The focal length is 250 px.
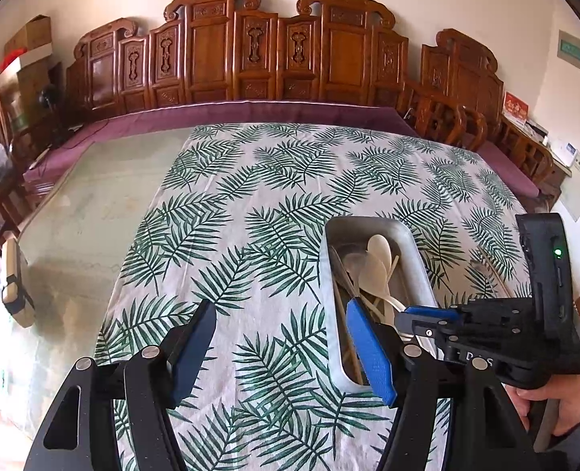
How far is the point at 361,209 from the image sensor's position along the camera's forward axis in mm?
409

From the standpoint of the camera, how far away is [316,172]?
18.72 inches

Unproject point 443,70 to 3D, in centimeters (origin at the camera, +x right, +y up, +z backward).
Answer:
(90.7, 96.3, -99.4)

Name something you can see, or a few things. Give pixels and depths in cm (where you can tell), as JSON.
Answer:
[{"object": "glass-topped table", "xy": [94, 207]}, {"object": "grey metal tray", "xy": [411, 269], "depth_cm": 29.6}, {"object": "cloth", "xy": [263, 216], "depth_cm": 38.6}]

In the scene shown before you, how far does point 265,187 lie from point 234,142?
0.20 metres

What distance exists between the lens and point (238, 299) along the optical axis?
0.943 feet

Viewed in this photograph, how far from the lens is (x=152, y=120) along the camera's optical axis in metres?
0.96

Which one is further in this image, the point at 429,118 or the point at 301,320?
the point at 429,118

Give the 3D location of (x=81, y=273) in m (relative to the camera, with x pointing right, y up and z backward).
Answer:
(-0.330, -0.059, -0.285)

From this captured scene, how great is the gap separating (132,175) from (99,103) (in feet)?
3.95

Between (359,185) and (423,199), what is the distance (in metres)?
0.14

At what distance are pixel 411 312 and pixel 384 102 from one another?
4.265 ft

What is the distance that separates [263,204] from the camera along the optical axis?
15.96 inches

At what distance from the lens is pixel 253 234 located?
1.178ft

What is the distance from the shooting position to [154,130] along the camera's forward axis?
34.59 inches

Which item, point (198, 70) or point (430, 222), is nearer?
point (430, 222)

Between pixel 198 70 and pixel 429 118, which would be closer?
pixel 429 118

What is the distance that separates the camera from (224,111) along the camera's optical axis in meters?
0.99
